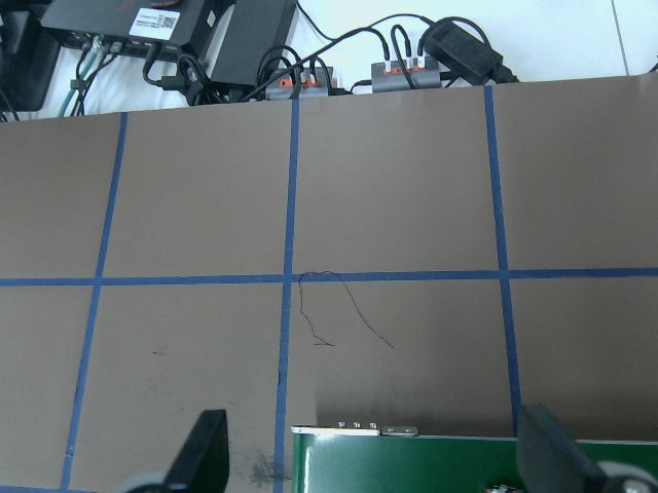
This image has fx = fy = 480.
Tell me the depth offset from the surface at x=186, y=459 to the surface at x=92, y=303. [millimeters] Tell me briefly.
467 mm more distance.
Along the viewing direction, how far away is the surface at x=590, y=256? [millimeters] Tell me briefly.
Estimated at 512 mm.
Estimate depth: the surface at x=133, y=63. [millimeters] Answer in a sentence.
The camera is 755 mm from the surface at x=133, y=63.
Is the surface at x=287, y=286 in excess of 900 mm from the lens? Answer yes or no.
No
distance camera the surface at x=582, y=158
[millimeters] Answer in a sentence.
The camera is 545 mm from the surface at x=582, y=158.
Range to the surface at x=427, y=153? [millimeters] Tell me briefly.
576 mm or so.
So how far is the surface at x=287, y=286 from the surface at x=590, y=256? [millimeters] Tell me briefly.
Roughly 335 mm in a straight line.
